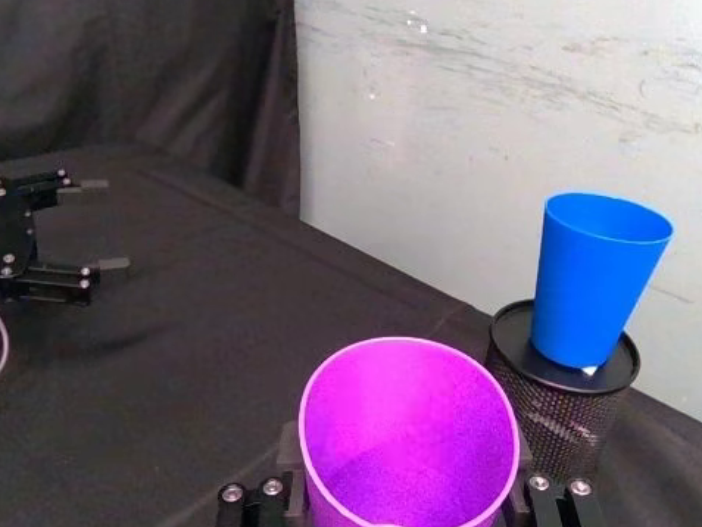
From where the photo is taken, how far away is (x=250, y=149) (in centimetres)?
100.8

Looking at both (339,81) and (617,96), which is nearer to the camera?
(617,96)

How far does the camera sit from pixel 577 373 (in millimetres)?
312

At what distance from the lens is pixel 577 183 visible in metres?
0.70

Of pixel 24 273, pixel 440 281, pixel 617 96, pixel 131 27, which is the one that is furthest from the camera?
pixel 440 281

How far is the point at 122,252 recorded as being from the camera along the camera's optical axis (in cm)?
57.4

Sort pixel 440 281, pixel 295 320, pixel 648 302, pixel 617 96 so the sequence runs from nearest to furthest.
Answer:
pixel 295 320, pixel 617 96, pixel 648 302, pixel 440 281

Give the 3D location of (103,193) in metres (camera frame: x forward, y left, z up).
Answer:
(0.689, 0.294, 0.083)

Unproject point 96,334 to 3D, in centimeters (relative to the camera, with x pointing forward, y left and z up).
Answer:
(46.2, 20.2, -5.7)

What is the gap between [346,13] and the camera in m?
0.88

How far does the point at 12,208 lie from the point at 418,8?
604 mm

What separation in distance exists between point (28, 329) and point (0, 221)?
0.424 ft

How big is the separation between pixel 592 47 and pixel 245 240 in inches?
17.31

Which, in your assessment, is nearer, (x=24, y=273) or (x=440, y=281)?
(x=24, y=273)

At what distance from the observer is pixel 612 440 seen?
1.302 feet

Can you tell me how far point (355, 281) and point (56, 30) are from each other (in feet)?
1.67

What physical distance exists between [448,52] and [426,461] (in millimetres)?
698

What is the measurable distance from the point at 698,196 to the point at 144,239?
58.7 centimetres

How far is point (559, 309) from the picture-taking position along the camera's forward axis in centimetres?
30.1

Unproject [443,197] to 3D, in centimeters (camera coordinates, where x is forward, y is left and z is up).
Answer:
(86.0, -13.8, 9.8)

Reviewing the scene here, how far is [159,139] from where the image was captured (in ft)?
2.87

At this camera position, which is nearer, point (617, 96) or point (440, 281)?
point (617, 96)

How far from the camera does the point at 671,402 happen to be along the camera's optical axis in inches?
27.87
